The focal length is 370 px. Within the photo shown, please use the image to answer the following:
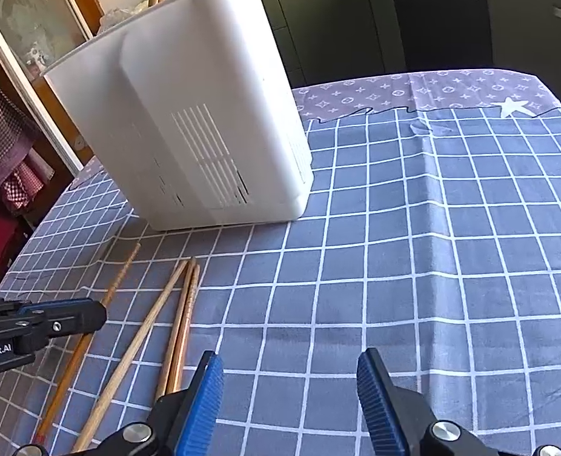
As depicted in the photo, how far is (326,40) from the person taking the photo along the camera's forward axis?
1.584m

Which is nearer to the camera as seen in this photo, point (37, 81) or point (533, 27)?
point (533, 27)

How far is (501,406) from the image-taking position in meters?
0.124

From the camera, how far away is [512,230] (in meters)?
0.187

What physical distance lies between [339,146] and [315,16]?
149.7cm

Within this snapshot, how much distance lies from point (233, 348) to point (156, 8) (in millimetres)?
180

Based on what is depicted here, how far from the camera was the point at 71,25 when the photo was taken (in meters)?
1.374

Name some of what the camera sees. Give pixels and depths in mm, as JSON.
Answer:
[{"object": "holder", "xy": [198, 127], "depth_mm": 205}, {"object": "grey-blue checked cloth", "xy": [470, 266], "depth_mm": 180}]

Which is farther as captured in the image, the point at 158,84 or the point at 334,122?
the point at 334,122

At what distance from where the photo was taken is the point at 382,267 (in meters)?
0.198

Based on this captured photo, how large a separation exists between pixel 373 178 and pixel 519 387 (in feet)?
0.555

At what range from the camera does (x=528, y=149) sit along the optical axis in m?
0.232

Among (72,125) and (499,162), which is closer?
(499,162)

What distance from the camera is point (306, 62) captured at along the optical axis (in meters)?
1.642

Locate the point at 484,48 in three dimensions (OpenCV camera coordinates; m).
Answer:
(0.549, -0.509, 0.830)

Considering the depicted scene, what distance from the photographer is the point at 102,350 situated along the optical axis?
220 mm

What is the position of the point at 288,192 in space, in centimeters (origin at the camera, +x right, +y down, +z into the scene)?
(0.5, -2.2, 23.2)

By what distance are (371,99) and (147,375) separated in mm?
312
